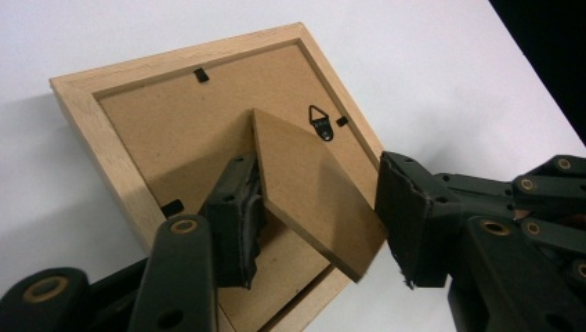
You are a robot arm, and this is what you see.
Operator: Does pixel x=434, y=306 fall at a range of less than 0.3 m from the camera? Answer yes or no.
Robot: Yes.
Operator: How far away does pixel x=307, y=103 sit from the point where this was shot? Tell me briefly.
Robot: 0.151 m, roughly.
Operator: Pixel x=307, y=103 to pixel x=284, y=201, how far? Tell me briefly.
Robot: roughly 0.089 m
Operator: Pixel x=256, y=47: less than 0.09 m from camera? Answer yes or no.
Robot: No.
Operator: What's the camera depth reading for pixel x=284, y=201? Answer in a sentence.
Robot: I'd say 0.073 m.
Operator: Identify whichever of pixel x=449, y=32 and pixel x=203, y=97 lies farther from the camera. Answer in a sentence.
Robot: That's pixel x=449, y=32.
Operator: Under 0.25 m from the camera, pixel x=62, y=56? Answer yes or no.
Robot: Yes.
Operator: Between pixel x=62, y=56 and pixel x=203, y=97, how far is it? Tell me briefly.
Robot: Straight line: 0.067 m.
